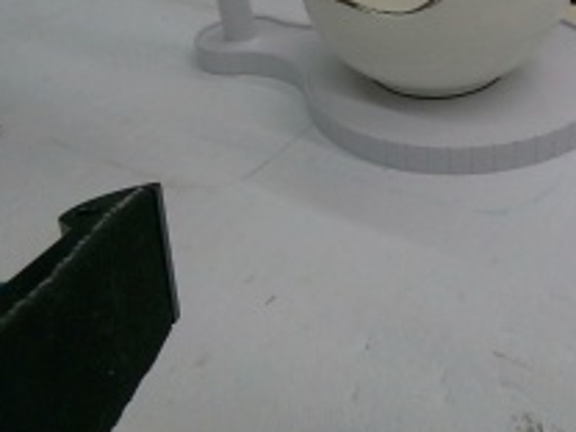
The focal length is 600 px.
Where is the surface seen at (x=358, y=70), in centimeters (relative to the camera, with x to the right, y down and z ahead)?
(3.5, -7.2, 29.2)

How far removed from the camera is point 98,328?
0.074 meters

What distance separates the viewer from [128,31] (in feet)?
1.484

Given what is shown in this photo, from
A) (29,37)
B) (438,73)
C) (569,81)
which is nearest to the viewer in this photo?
(438,73)

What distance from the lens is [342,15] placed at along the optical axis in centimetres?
25.7

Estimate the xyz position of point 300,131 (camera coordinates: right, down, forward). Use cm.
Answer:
(0.7, -4.4, 31.3)

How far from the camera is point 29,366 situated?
0.208 feet

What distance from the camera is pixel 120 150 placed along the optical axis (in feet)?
1.071

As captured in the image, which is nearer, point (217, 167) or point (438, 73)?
point (438, 73)

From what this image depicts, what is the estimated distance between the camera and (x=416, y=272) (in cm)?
22.4

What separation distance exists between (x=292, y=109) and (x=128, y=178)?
0.091m

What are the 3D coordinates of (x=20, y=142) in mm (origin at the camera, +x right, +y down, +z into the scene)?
(-140, -40, 349)

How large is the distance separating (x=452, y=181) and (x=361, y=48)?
0.072 meters

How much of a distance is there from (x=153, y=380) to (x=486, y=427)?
0.355 feet

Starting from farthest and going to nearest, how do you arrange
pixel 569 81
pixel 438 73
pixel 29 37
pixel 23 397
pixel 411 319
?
pixel 29 37
pixel 569 81
pixel 438 73
pixel 411 319
pixel 23 397

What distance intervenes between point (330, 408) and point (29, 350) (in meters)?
0.140

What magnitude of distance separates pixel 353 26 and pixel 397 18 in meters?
0.024

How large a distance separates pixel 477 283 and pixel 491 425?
0.056 m

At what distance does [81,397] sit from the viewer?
2.80 inches

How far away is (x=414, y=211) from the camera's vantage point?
0.822ft

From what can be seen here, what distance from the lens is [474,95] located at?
28.6cm

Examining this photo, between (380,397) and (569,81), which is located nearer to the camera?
(380,397)

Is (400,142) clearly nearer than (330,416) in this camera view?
No
